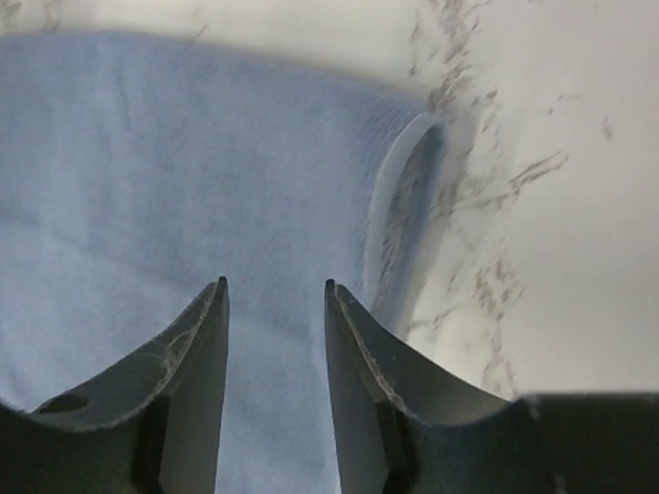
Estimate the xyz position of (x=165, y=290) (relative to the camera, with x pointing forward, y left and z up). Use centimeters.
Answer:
(25.5, 7.7, -2.0)

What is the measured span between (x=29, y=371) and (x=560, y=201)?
298 millimetres

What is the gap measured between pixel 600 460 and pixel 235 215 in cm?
20.8

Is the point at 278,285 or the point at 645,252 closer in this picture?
the point at 645,252

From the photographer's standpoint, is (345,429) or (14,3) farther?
(14,3)

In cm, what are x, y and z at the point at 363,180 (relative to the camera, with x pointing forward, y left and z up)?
(19.7, -1.2, 2.4)

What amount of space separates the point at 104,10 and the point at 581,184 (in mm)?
224

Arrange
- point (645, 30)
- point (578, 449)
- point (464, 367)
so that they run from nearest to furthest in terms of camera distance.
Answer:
point (578, 449) → point (645, 30) → point (464, 367)

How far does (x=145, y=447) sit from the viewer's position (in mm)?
60

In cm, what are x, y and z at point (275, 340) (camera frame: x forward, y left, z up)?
(23.2, 2.3, -3.9)

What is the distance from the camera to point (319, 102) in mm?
200

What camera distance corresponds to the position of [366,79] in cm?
20.0

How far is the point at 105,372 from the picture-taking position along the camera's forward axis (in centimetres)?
8.8

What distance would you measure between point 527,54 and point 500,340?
9.3cm

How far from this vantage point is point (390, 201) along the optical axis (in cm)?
19.6

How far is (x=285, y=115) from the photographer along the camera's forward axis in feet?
0.686

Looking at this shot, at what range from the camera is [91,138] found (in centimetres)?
26.1

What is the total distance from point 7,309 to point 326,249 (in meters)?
0.216

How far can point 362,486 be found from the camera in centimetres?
8.4

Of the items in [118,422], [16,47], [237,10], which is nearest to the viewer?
[118,422]

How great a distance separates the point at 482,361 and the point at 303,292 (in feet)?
0.234

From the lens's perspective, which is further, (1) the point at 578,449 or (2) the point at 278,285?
(2) the point at 278,285

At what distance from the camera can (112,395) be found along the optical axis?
77 mm
